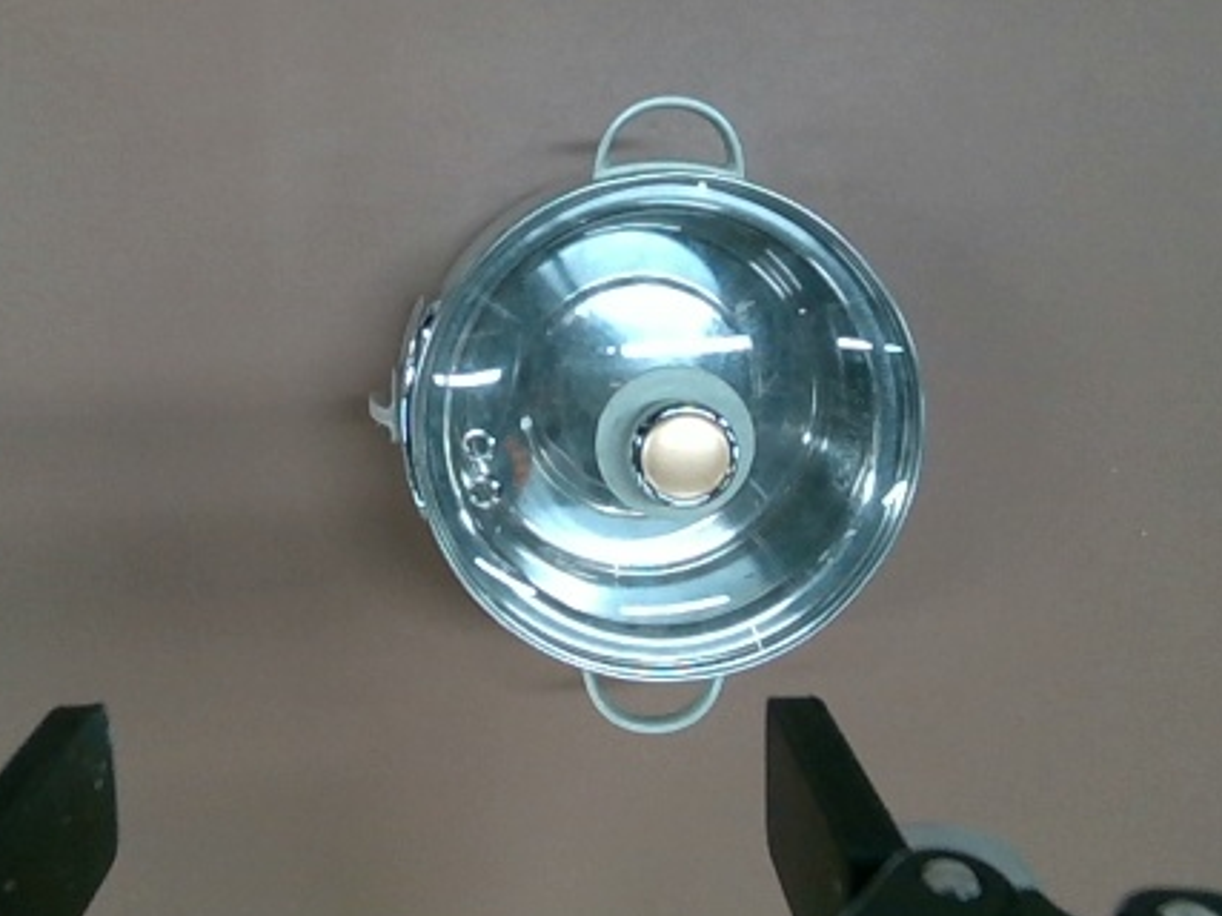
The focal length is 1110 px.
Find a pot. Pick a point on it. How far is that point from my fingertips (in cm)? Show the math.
Where the fingertips would meet: at (440, 719), depth ~ 16.4 cm
Pot: at (651, 410), depth ~ 47.4 cm
Ahead = object depth - fingertip depth = 47.4 - 16.4 = 31.0 cm
Right of the fingertips ~ 6.9 cm
Down from the fingertips ~ -2.0 cm
Total distance = sqrt(ahead**2 + right**2 + down**2) = sqrt(31.0**2 + 6.9**2 + (-2.0)**2) = 31.8 cm
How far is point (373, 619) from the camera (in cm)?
65.6
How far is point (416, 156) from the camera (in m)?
0.63
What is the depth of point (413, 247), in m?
0.64
